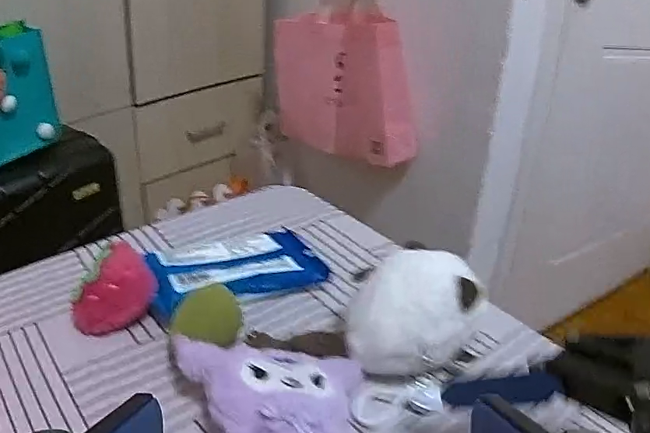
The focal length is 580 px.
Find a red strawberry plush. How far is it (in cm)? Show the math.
Pixel: (110, 298)
Edge pixels: (88, 335), (142, 254)
Size in pixels = √((142 - 88)² + (335 - 254)²) = 97 px
True size ≈ 6.5 cm
Depth = focal length · true size / size in pixels = 580 · 6.5 / 97 = 38.9 cm
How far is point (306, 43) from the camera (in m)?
1.07
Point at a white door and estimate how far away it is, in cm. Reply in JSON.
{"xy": [616, 99], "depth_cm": 105.3}
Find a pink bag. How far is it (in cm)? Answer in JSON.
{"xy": [345, 90], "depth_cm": 104.3}
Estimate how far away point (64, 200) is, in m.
0.90
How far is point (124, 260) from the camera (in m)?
0.37
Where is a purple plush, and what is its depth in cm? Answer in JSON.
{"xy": [277, 417], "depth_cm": 26.9}
